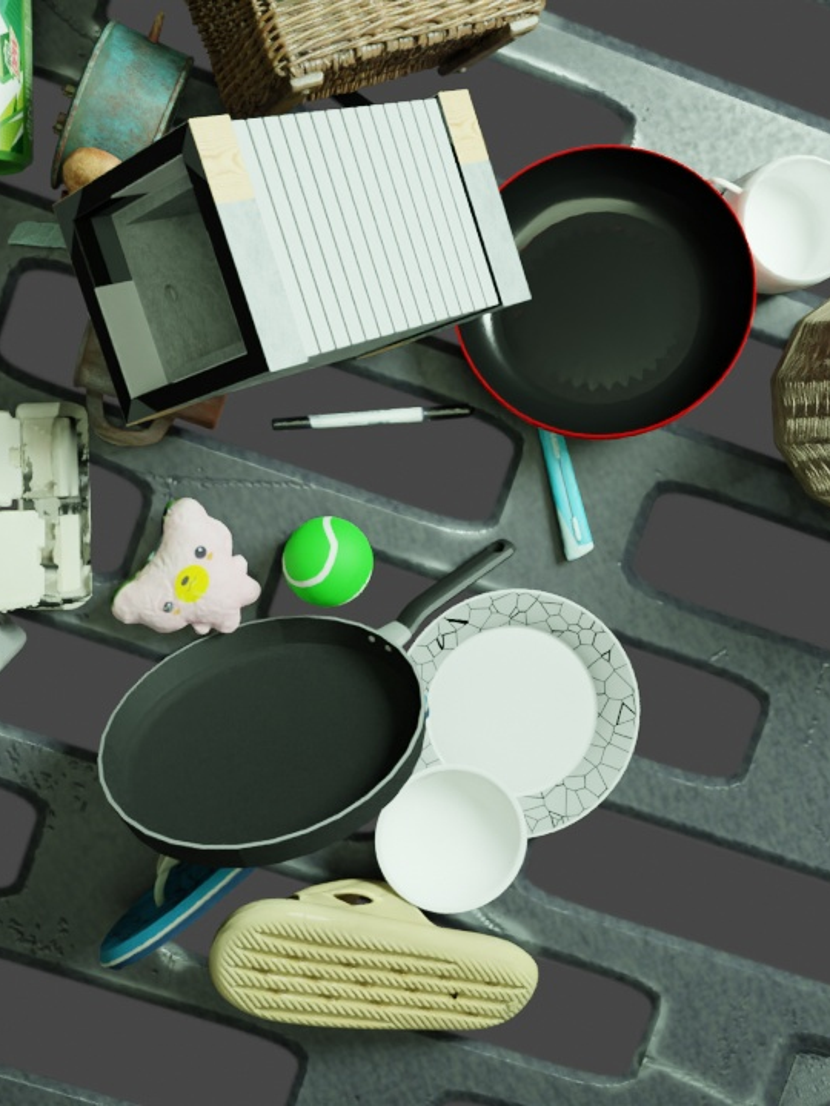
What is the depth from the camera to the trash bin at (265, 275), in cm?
90.3
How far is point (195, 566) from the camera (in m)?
0.998
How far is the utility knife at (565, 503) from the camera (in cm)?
105.6
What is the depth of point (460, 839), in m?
1.018
